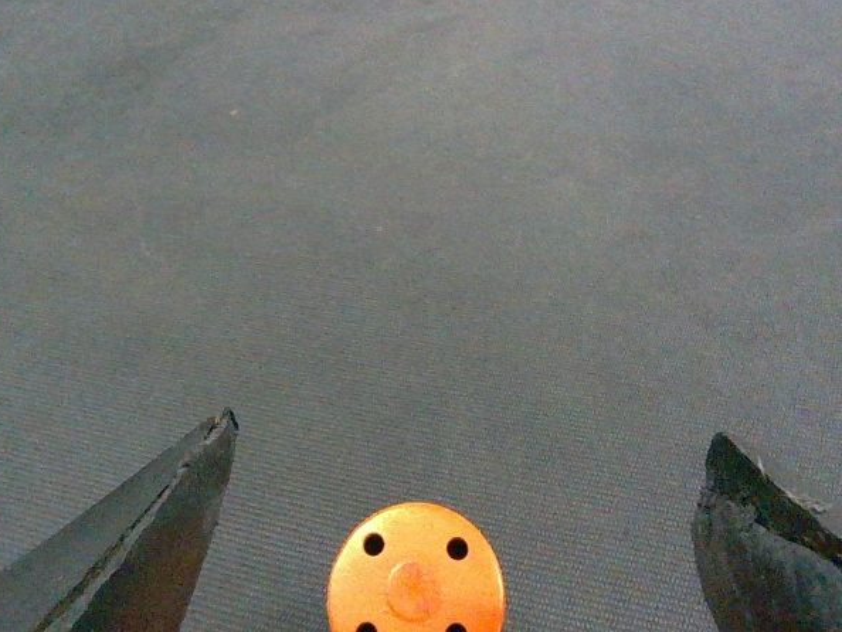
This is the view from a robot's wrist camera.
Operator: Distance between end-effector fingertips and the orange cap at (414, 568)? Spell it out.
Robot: sixty-one millimetres
